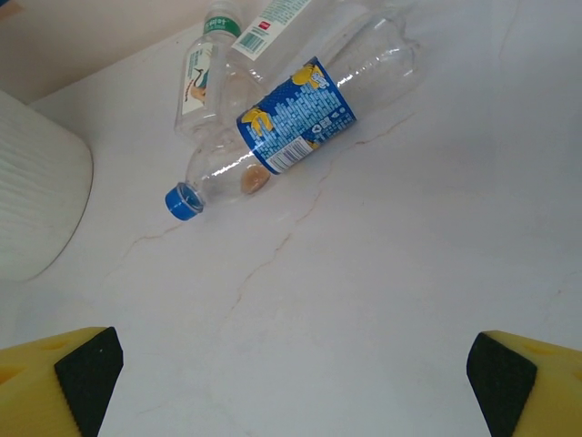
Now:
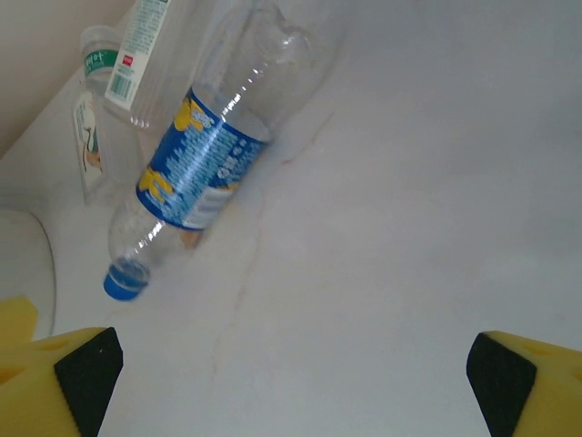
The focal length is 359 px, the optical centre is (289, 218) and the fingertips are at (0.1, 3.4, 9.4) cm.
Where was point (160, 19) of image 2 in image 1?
[304, 4]
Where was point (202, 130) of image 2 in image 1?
[316, 89]
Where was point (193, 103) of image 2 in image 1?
[316, 67]
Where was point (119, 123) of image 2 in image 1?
[236, 71]
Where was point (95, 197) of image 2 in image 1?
[182, 127]
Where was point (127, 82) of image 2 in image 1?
[260, 40]
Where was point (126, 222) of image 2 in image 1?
[217, 146]
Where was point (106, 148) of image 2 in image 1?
[214, 88]
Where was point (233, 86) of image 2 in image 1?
[350, 67]
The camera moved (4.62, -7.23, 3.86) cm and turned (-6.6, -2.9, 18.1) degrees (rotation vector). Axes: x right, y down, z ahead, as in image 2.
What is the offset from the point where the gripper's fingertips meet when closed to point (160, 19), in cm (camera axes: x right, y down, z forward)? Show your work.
Match in image 1: (304, 4)
Lens distortion: small
Corrected for the turn = (304, 4) rotated by (6.6, 2.9, -18.1) degrees = (244, -52)
Parallax in x = 244 − 160 = 84 px
Pixels from centre = 244 − 289 = -45 px
Depth = (focal length × move right − pixels from centre × move ahead) / parallax = (359 × 4.62 − (-45) × 3.86) / 84 = (1658.58 − (-173.7)) / 84 = 1832.28 / 84 = 21.8 cm
Right of the camera = (x − centre x) × depth / focal length = (160 − 289) × 21.8 / 359 = -7.8 cm
Down from the camera = (y − centre y) × depth / focal length = (19 − 218) × 21.8 / 359 = -12.1 cm
From the fingertips = (right, down, depth) − fingertips = (-7.8, -12.1, 21.8) − (0.1, 3.4, 9.4) = (-7.9, -15.5, 12.4) cm
Between the fingers? no
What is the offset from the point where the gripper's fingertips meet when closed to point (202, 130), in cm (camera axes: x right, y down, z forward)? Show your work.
Match in image 1: (316, 89)
Lens distortion: small
Corrected for the turn = (316, 89) rotated by (6.6, 2.9, -18.1) degrees = (285, 35)
Parallax in y = 35 − 130 = -95 px
Pixels from centre = 35 − 218 = -183 px
Depth = (focal length × move down − pixels from centre × move ahead) / parallax = (359 × (-7.23) − (-183) × 3.86) / (-95) = (-2595.57 − (-706.38)) / (-95) = -1889.19 / (-95) = 19.9 cm
Right of the camera = (x − centre x) × depth / focal length = (202 − 289) × 19.9 / 359 = -4.8 cm
Down from the camera = (y − centre y) × depth / focal length = (130 − 218) × 19.9 / 359 = -4.9 cm
From the fingertips = (right, down, depth) − fingertips = (-4.8, -4.9, 19.9) − (0.1, 3.4, 9.4) = (-4.9, -8.3, 10.5) cm
Between the fingers? no
